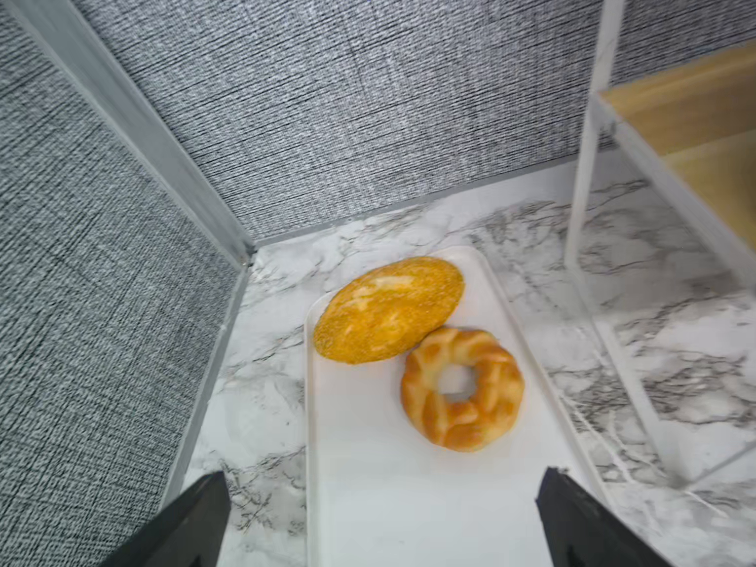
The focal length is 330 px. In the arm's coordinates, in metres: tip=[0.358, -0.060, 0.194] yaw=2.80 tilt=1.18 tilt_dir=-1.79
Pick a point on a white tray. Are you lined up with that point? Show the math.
White tray: at (380, 512)
Going straight down, the gripper lands at: (453, 549)
Gap right in the image ≈ -0.052 m
Gap up in the image ≈ 0.024 m
Image right, in the arm's axes = (cos(yaw), sin(yaw)) = (cos(2.80), sin(2.80)) = (-0.942, 0.335)
Image up, in the arm's axes = (-sin(yaw), cos(yaw)) = (-0.335, -0.942)
Move = gap right × image right + gap up × image up = -0.052 × (-0.942, 0.335) + 0.024 × (-0.335, -0.942) = (0.041, -0.040) m
New position = tip + move = (0.358, -0.060) + (0.041, -0.040) = (0.399, -0.100) m
Distance to move = √(0.041² + (-0.040)²) = 0.057 m
Lined up (within 0.02 m)? 0.057 ≥ 0.02, so no
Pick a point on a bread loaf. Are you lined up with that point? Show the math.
Bread loaf: at (388, 311)
Going straight down, the gripper lands at: (453, 549)
Gap right in the image ≈ -0.028 m
Gap up in the image ≈ 0.166 m
Image right, in the arm's axes = (cos(yaw), sin(yaw)) = (cos(2.80), sin(2.80)) = (-0.942, 0.335)
Image up, in the arm's axes = (-sin(yaw), cos(yaw)) = (-0.335, -0.942)
Move = gap right × image right + gap up × image up = -0.028 × (-0.942, 0.335) + 0.166 × (-0.335, -0.942) = (-0.029, -0.166) m
New position = tip + move = (0.358, -0.060) + (-0.029, -0.166) = (0.329, -0.226) m
Distance to move = √((-0.029)² + (-0.166)²) = 0.169 m
Lined up (within 0.02 m)? 0.169 ≥ 0.02, so no
